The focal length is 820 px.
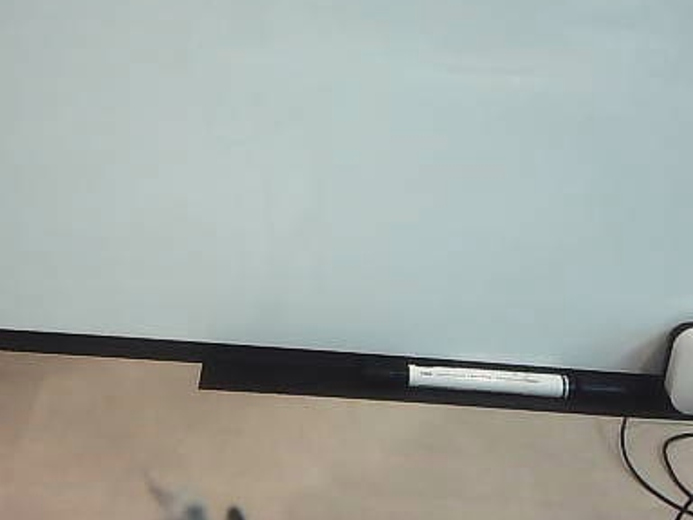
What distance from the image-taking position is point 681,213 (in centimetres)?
53.3

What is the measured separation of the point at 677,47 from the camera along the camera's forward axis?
483mm

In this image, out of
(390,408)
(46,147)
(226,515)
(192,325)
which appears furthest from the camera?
(390,408)

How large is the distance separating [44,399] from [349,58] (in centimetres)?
126.5

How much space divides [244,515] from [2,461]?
0.426m

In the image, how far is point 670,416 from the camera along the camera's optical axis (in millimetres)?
567

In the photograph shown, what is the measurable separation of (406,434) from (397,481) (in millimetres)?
130

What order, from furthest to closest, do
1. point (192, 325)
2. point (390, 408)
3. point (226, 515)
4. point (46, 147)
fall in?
point (390, 408)
point (226, 515)
point (192, 325)
point (46, 147)

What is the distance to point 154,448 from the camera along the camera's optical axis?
1.457 meters

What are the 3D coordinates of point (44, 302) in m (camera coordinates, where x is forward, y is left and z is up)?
(0.526, 0.197, -0.028)

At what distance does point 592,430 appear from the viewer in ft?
5.439

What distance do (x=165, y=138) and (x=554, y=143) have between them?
9.31 inches

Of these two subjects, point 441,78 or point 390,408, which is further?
point 390,408

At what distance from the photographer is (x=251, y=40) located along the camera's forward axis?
1.514 feet

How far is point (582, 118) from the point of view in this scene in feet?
1.636

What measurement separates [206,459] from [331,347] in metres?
0.967

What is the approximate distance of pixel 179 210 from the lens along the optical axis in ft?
1.660

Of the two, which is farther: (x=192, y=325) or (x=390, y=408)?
(x=390, y=408)

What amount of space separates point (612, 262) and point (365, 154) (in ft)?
0.587

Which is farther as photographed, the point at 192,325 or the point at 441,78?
the point at 192,325

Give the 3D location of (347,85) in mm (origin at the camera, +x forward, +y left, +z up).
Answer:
(479, -1, 103)

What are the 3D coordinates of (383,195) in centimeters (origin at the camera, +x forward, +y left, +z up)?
(51.2, -2.3, 4.0)

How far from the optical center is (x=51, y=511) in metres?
1.303
